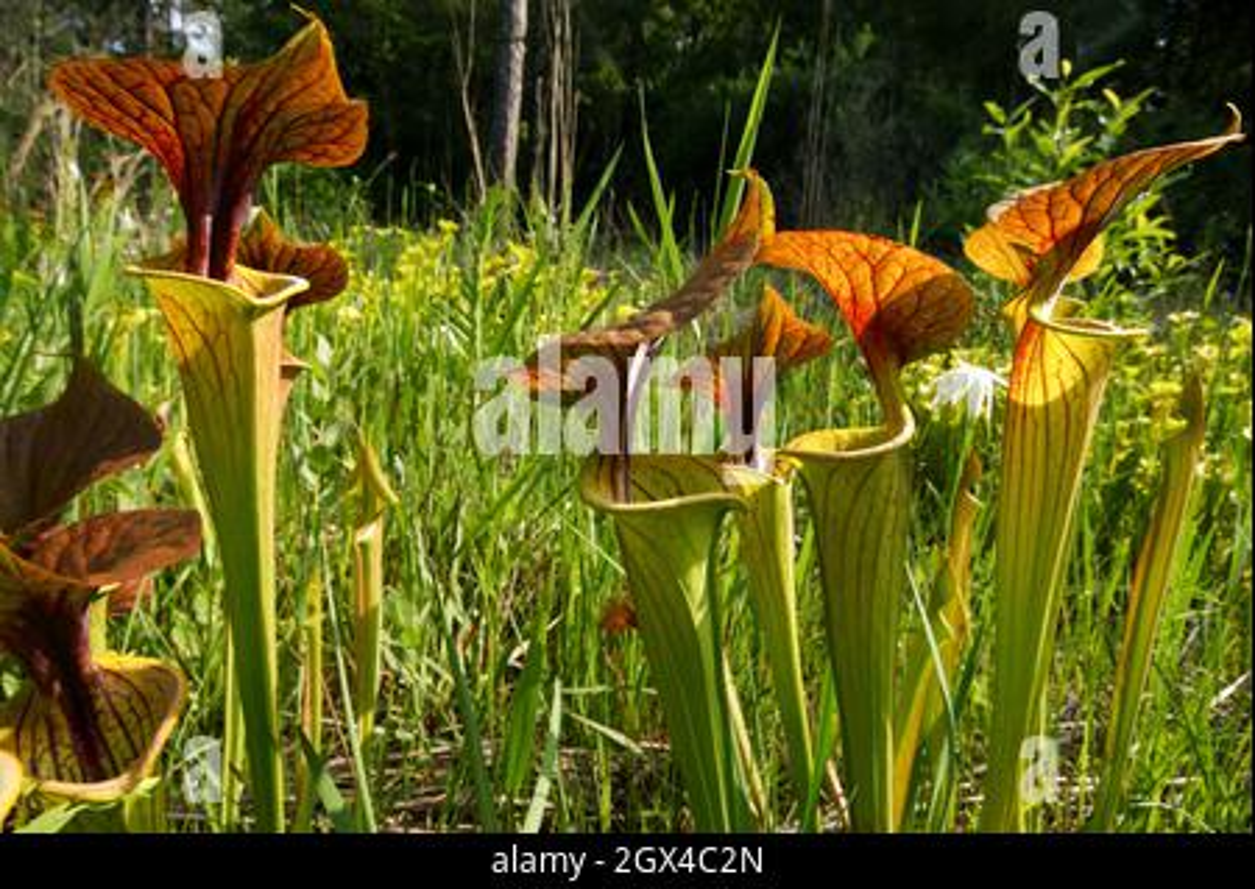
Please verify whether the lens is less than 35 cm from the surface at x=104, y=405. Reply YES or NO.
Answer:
NO.
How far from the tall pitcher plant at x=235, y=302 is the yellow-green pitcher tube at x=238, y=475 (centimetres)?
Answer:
7.1
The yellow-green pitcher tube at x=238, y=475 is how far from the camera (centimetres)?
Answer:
69.8
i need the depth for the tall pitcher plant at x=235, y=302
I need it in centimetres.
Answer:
67.4
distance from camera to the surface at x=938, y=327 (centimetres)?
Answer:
75.6
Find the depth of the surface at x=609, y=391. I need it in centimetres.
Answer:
71.2
